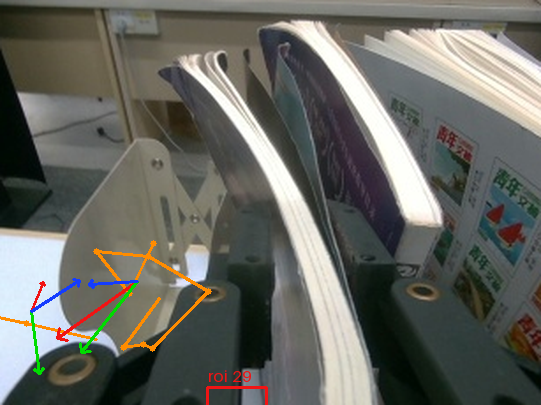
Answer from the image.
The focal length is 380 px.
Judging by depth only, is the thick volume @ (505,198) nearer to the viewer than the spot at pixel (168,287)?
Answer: yes
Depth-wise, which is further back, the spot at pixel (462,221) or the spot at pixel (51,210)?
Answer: the spot at pixel (51,210)
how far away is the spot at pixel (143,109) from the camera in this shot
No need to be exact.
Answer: approx. 1.69 m
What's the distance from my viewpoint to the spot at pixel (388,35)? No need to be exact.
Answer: approx. 0.20 m
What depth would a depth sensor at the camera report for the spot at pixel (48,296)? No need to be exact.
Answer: approx. 0.38 m
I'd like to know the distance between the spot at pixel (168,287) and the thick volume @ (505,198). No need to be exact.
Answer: approx. 0.33 m
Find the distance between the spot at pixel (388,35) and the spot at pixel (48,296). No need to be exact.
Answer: approx. 0.39 m
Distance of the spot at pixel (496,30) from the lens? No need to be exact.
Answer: approx. 1.29 m
